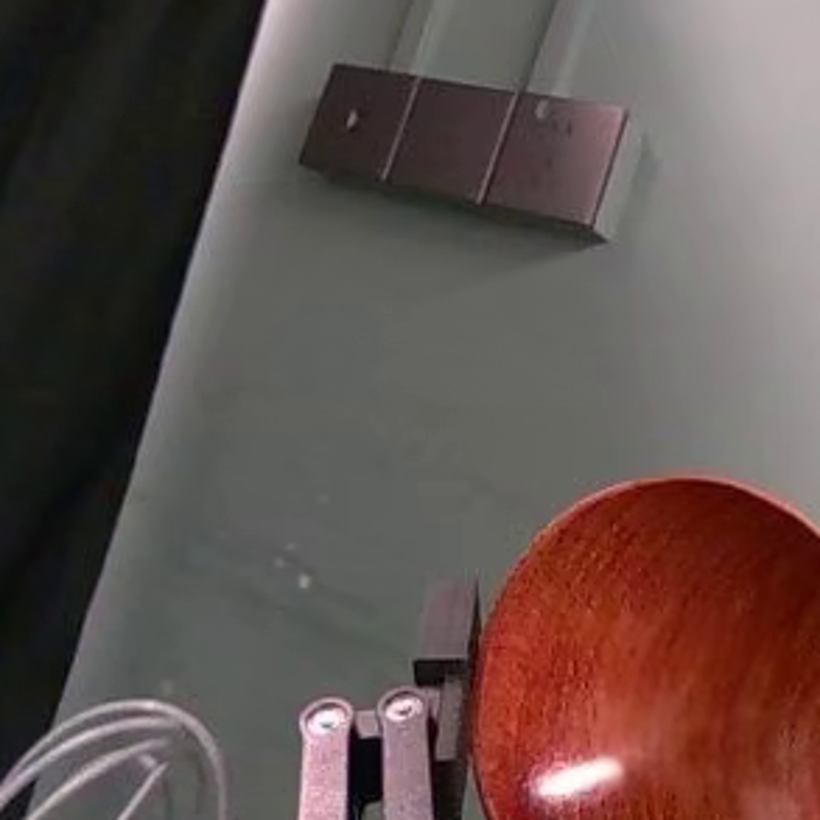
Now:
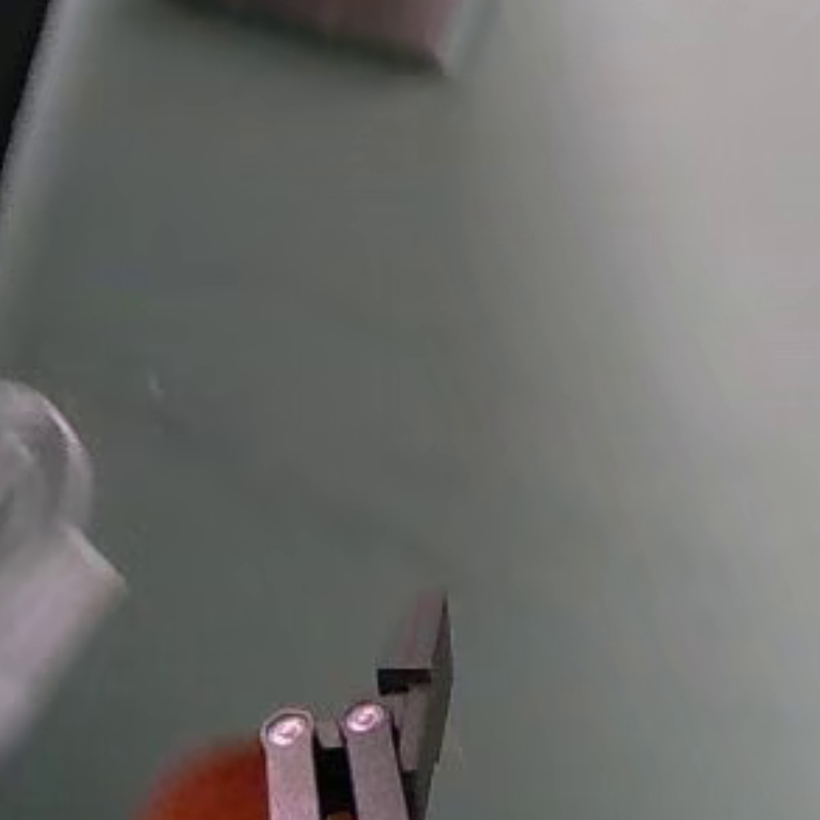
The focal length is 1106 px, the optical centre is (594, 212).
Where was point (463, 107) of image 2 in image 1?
[623, 279]
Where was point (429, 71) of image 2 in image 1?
[587, 238]
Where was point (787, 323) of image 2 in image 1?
out of view
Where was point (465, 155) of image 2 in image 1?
[628, 329]
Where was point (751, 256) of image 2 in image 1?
out of view
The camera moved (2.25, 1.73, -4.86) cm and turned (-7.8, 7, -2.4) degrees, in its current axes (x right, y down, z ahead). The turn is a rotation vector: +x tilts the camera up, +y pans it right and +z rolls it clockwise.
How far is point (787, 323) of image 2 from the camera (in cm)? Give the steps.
Same point in image 1: out of view, so can't triangulate
Depth by eye ≈ 71.7 cm
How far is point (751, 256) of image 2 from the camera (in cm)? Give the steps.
Same point in image 1: out of view, so can't triangulate
Depth by eye ≈ 73.1 cm
